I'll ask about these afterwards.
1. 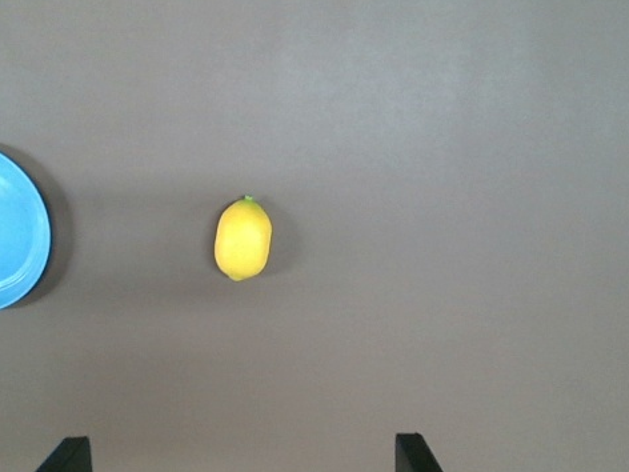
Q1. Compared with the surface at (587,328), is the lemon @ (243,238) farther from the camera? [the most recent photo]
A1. No

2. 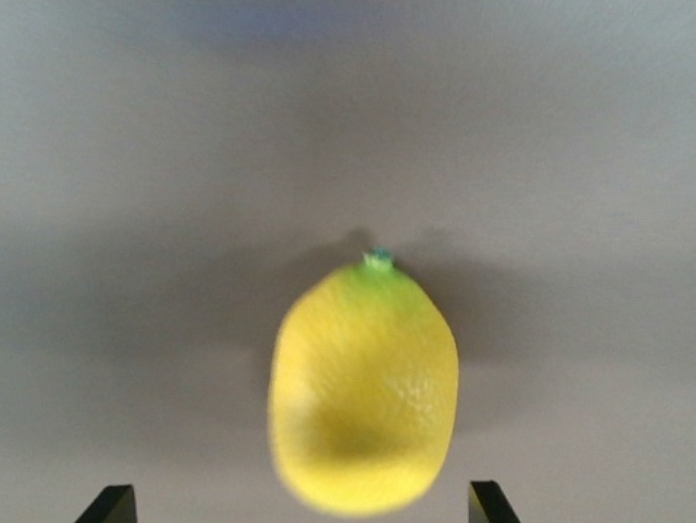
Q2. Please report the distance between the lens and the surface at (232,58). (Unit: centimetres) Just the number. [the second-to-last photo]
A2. 56.6

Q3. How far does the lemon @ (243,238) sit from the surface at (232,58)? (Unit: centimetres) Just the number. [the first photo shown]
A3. 20.0

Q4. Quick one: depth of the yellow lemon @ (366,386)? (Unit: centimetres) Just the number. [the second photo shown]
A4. 15.6

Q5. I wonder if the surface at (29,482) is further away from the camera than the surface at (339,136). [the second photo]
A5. Yes

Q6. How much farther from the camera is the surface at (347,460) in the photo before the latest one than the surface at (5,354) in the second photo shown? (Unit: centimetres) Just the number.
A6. 41.1

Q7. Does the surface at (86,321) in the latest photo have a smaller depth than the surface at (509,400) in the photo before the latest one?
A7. Yes

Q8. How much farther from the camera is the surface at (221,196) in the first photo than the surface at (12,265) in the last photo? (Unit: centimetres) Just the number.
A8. 36.7

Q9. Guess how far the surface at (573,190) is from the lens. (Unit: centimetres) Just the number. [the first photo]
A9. 61.4

